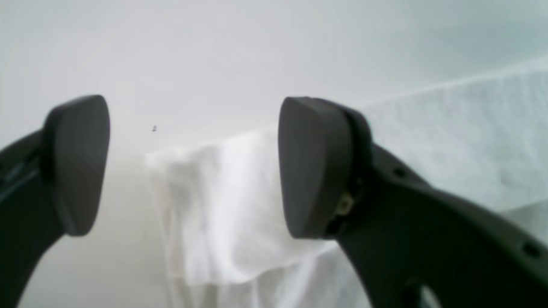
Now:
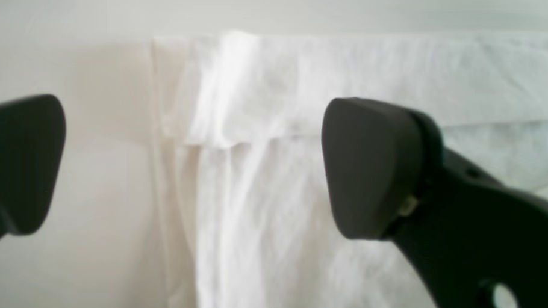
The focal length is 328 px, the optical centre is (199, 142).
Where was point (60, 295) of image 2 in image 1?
[82, 300]
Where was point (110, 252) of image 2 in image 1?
[122, 251]
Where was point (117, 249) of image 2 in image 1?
[127, 246]
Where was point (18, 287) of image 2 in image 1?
[45, 298]
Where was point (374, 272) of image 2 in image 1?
hidden
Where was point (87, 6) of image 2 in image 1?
[65, 25]
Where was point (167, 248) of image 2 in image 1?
[177, 237]
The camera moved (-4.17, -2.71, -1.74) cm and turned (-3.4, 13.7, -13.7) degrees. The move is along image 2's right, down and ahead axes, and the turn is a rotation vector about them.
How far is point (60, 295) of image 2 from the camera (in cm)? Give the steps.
In image 1: (82, 300)
Lens distortion: small
Without the rotation = (82, 300) rotated by (3.4, -13.7, 13.7) degrees = (-49, 251)
Parallax in x = -49 - 60 = -109 px
Pixels from centre = -49 - 199 = -248 px
Depth = (focal length * move right - pixels from centre * move ahead) / parallax = (328 * (-4.17) - (-248) * (-1.74)) / (-109) = (-1367.76 - 431.52) / (-109) = -1799.28 / (-109) = 16.5 cm
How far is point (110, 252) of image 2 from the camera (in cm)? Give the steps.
In image 1: (122, 251)
Lens distortion: small
Without the rotation = (122, 251) rotated by (3.4, -13.7, 13.7) degrees = (11, 207)
Parallax in x = 11 - 110 = -99 px
Pixels from centre = 11 - 199 = -188 px
Depth = (focal length * move right - pixels from centre * move ahead) / parallax = (328 * (-4.17) - (-188) * (-1.74)) / (-99) = (-1367.76 - 327.12) / (-99) = -1694.88 / (-99) = 17.1 cm
